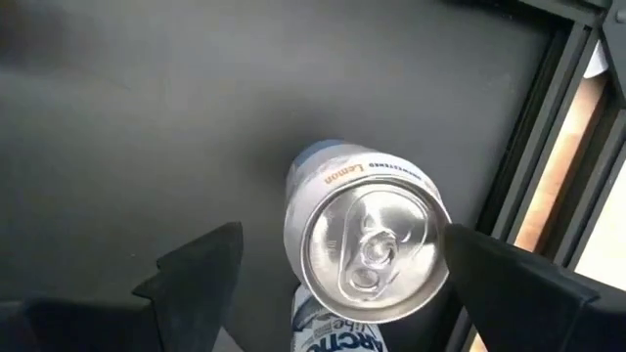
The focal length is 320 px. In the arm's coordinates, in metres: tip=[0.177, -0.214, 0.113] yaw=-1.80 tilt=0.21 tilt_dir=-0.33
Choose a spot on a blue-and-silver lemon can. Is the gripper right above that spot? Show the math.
Blue-and-silver lemon can: at (367, 239)
Going straight down, the gripper lands at: (344, 227)
Gap right in the image ~ 0.008 m
Gap up in the image ~ -0.004 m
Image right, in the arm's axes = (cos(yaw), sin(yaw)) = (cos(-1.80), sin(-1.80)) = (-0.227, -0.974)
Image up, in the arm's axes = (-sin(yaw), cos(yaw)) = (0.974, -0.227)
Move = gap right * image right + gap up * image up = 0.008 * (-0.227, -0.974) + (-0.004) * (0.974, -0.227) = (-0.006, -0.007) m
Goal = tip + move = (0.177, -0.214) + (-0.006, -0.007) = (0.171, -0.221) m
Distance to move = sqrt((-0.006)**2 + (-0.007)**2) = 0.009 m
Lined up (within 0.02 m)? 0.009 < 0.02, so yes
